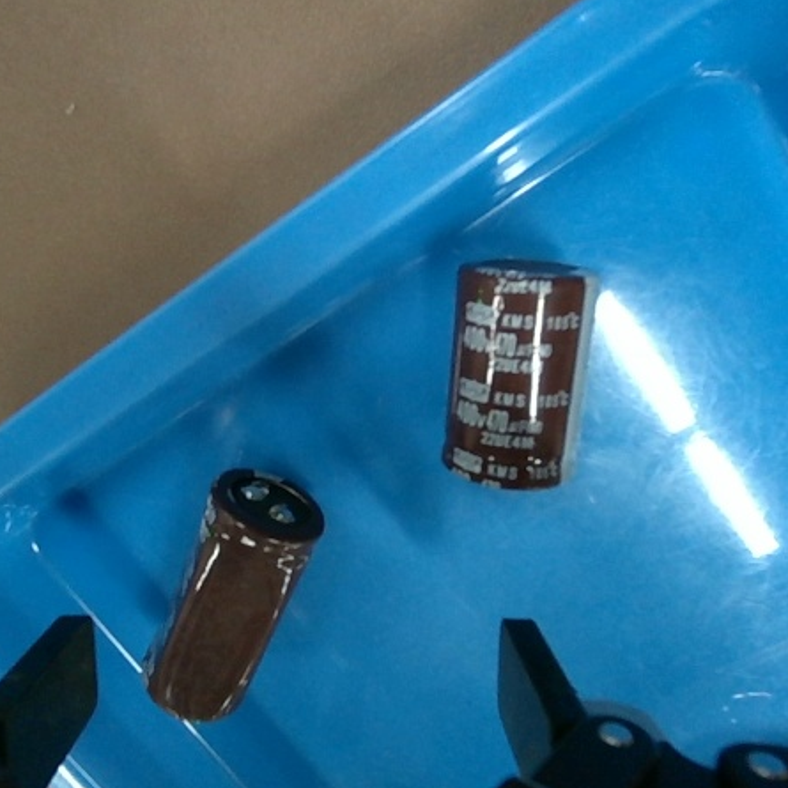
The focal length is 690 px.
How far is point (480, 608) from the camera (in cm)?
18.9
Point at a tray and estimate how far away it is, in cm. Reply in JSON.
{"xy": [691, 140], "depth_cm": 14.7}
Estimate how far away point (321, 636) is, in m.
0.197
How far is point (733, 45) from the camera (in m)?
0.132
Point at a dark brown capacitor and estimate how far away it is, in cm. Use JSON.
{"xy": [261, 526], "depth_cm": 15.9}
